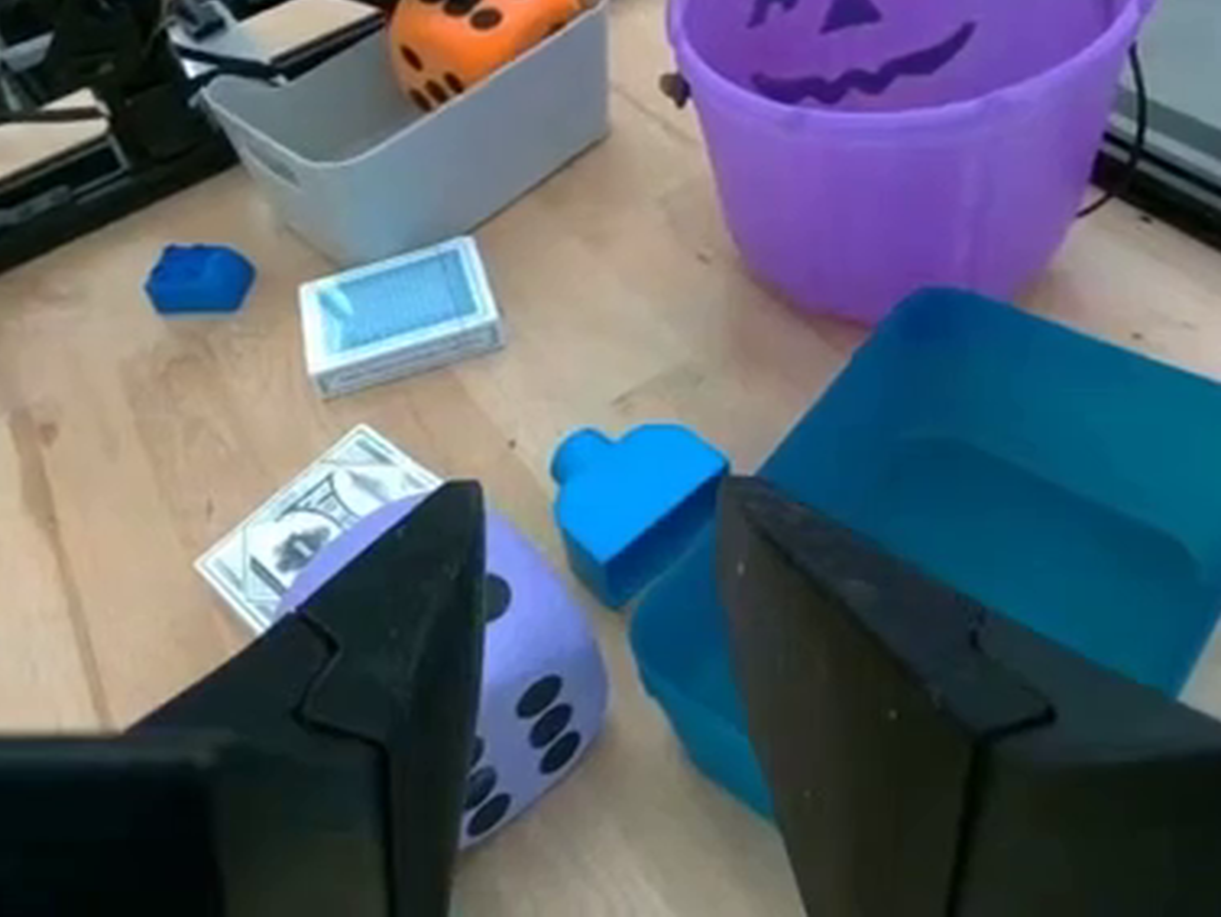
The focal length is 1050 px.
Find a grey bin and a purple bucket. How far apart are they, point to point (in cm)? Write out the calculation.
Grey bin: at (383, 176), depth ≈ 49.6 cm
Purple bucket: at (911, 8), depth ≈ 48.9 cm
Offset across the image ≈ 26.1 cm
Depth offset = 49.6 − 48.9 = 0.7 cm
Straight-line distance = √(offset across the image² + depth offset²) = √(26.1² + 0.7²) = 26.1 cm
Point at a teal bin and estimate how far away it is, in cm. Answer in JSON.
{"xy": [1047, 464], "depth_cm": 38.3}
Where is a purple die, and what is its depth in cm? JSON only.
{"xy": [542, 659], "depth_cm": 29.7}
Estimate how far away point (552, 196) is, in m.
0.57
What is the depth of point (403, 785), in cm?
6.3
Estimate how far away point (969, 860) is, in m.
0.06
